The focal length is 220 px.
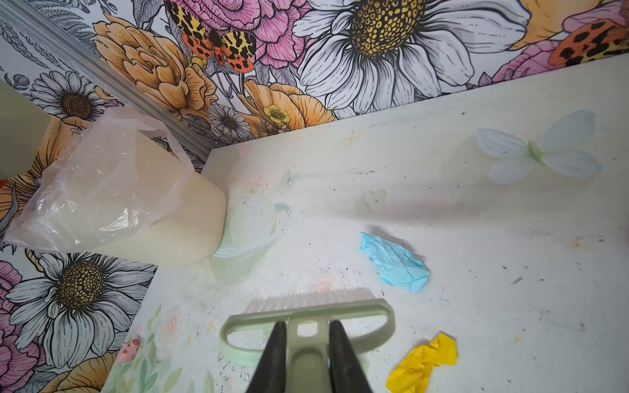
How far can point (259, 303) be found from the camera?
38.0 centimetres

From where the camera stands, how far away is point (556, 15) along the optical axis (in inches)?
9.89

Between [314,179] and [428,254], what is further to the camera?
[314,179]

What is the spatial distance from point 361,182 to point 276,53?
0.851 feet

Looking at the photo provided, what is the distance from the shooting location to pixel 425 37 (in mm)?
303

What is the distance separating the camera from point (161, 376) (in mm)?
440

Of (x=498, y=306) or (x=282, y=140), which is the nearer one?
(x=498, y=306)

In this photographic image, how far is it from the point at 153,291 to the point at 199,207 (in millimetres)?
298

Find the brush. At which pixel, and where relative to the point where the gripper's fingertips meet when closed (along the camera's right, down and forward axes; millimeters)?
(306, 311), offset (0, -7, 5)

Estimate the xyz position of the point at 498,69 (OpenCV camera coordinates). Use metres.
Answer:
(0.271, -0.185, 0.314)

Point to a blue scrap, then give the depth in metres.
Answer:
[395, 265], 0.271 metres

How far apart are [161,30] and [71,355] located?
703 mm

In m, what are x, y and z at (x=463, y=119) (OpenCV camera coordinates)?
(0.223, -0.119, 0.317)

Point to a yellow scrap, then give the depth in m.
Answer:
[422,364], 0.230 m

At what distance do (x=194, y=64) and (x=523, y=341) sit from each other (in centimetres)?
64.5

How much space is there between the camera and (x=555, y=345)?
19.2 cm

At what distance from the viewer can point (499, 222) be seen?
247mm

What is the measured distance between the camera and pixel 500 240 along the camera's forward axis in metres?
0.241

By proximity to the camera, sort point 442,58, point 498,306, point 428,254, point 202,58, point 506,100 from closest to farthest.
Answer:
point 498,306 < point 428,254 < point 506,100 < point 442,58 < point 202,58

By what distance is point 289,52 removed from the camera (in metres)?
0.377
